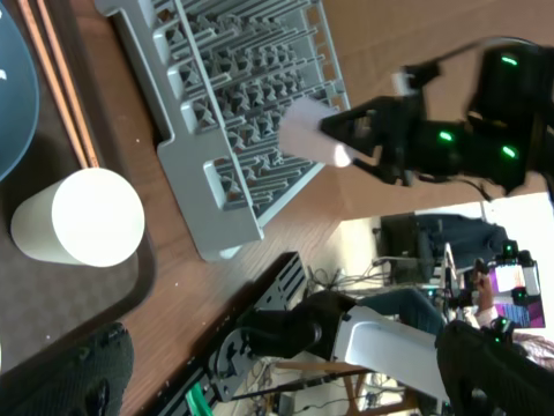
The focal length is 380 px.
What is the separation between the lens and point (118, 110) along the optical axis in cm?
41.5

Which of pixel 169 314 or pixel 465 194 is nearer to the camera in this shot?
pixel 169 314

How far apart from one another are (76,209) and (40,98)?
143 millimetres

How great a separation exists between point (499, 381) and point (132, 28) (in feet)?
1.469

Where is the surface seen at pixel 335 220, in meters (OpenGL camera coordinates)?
(0.145, -0.030, -0.931)

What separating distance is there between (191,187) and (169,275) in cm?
10.7

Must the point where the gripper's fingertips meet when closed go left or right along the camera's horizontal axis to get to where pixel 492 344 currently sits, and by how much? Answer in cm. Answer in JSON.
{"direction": "right", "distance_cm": 4.4}

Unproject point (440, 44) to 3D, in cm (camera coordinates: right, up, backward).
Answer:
(33.8, 33.8, -76.7)

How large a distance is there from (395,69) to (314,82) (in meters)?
0.190

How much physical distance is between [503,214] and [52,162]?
3.113 metres

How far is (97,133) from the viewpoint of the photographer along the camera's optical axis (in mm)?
385

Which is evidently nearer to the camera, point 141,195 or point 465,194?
point 141,195

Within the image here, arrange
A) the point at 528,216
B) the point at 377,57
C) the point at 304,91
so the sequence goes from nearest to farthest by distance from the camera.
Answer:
the point at 304,91 < the point at 377,57 < the point at 528,216

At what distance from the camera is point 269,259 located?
642mm

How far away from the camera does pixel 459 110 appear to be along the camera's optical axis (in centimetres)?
79.5

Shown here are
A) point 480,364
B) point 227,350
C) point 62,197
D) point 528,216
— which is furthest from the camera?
point 528,216

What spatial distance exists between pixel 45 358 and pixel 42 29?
0.970 ft

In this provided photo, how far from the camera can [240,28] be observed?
0.614 meters

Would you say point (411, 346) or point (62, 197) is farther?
point (411, 346)

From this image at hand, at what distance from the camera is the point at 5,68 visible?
289 mm

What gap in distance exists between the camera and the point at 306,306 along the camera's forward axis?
46.8cm

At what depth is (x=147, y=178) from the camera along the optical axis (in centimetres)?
43.6

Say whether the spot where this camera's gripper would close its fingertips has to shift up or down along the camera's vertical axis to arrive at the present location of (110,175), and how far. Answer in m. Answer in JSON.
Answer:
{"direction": "up", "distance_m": 0.060}

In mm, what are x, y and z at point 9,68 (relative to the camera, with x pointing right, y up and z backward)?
(-206, 107, -290)

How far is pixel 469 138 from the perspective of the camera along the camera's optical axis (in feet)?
1.181

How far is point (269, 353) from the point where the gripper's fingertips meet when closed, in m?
0.439

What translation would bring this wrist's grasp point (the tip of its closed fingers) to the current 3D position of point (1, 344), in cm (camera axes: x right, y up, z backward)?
(-21.3, -7.2, -19.4)
